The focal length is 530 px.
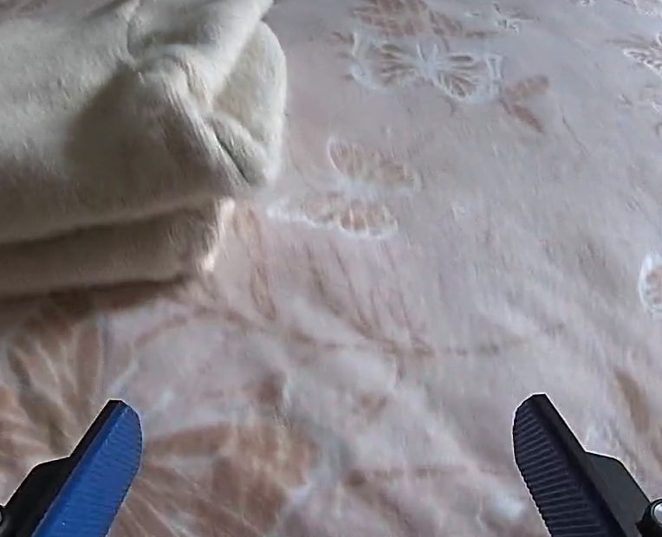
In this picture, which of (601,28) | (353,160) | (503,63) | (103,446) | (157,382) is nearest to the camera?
(103,446)

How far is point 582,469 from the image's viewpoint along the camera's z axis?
83 mm

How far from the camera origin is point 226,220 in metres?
0.230

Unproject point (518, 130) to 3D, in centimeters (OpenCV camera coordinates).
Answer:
(10.3, -7.6, 28.0)

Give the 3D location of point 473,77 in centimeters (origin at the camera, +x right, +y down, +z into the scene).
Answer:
(9.1, -12.2, 32.5)

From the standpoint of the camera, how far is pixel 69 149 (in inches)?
7.93

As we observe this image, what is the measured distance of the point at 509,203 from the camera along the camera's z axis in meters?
0.238

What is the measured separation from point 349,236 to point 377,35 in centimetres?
21.5

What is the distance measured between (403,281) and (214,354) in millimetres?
76

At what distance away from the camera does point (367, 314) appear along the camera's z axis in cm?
19.7

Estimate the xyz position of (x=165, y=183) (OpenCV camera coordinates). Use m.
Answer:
(-0.064, -0.033, 0.200)

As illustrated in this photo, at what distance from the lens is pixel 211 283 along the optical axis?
20.8cm

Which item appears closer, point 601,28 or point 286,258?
point 286,258

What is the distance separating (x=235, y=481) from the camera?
0.162 metres

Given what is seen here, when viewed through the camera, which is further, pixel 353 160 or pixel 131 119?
pixel 353 160

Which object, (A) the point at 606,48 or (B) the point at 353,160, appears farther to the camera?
(A) the point at 606,48

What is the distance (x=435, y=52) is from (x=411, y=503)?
0.300 metres

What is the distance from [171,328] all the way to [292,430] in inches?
2.37

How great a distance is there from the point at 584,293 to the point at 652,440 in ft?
0.214

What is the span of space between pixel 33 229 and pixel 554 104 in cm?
29.5

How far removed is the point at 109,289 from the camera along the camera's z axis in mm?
212

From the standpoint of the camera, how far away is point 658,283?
20.3 centimetres

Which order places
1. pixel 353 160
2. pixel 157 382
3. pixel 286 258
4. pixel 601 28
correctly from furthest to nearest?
pixel 601 28, pixel 353 160, pixel 286 258, pixel 157 382
